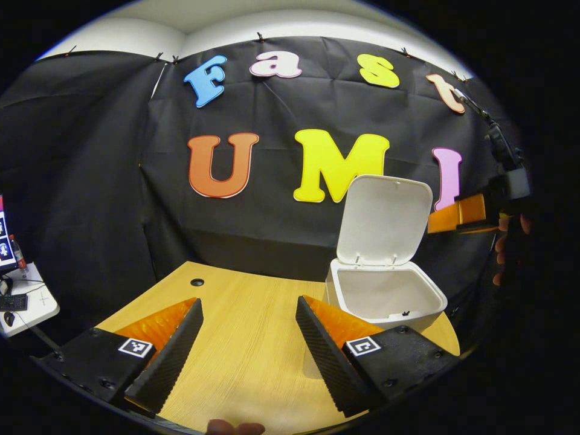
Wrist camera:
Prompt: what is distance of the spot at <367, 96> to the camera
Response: ~579 millimeters

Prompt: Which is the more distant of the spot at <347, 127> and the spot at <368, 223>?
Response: the spot at <347, 127>

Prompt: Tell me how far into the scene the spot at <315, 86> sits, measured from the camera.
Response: ~585 millimeters

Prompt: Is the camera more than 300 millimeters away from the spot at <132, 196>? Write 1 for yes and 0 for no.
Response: 1

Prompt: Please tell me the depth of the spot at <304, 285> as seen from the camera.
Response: ~654 millimeters

